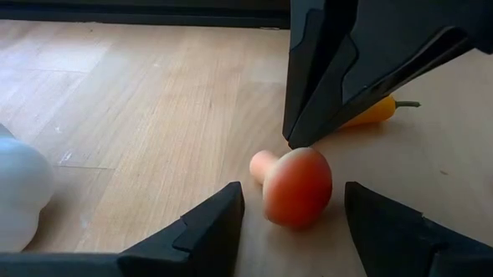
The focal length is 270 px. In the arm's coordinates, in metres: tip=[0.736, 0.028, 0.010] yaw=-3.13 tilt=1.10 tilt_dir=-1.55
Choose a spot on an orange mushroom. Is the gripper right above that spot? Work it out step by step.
Orange mushroom: pixel (295, 186)
Going straight down, the gripper lands at: (295, 200)
Error right in the picture ≈ -0.001 m
Error up in the picture ≈ -0.010 m, ignoring height (the point only appears above the landing spot because of the viewpoint)
Picture right, in the arm's axes = (cos(yaw), sin(yaw)) = (cos(-3.13), sin(-3.13)) = (-1.000, -0.012)
Picture up, in the arm's axes = (-sin(yaw), cos(yaw)) = (0.012, -1.000)
Move = error right * picture right + error up * picture up = -0.001 * (-1.000, -0.012) + (-0.010) * (0.012, -1.000) = (0.001, 0.010) m
Target = tip + move = (0.736, 0.028) + (0.001, 0.010) = (0.737, 0.038) m
Distance to move = sqrt(0.001^2 + 0.010^2) = 0.010 m
Lined up (within 0.02 m)? 0.010 < 0.02, so yes
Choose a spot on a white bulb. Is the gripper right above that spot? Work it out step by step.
White bulb: pixel (17, 194)
Going straight down, the gripper lands at: (295, 200)
Error right in the picture ≈ -0.093 m
Error up in the picture ≈ -0.011 m, ignoring height (the point only appears above the landing spot because of the viewpoint)
Picture right, in the arm's axes = (cos(yaw), sin(yaw)) = (cos(-3.13), sin(-3.13)) = (-1.000, -0.012)
Picture up, in the arm's axes = (-sin(yaw), cos(yaw)) = (0.012, -1.000)
Move = error right * picture right + error up * picture up = -0.093 * (-1.000, -0.012) + (-0.011) * (0.012, -1.000) = (0.093, 0.012) m
Target = tip + move = (0.736, 0.028) + (0.093, 0.012) = (0.829, 0.040) m
Distance to move = sqrt(0.093^2 + 0.012^2) = 0.094 m
Lined up (within 0.02 m)? 0.094 >= 0.02, so no
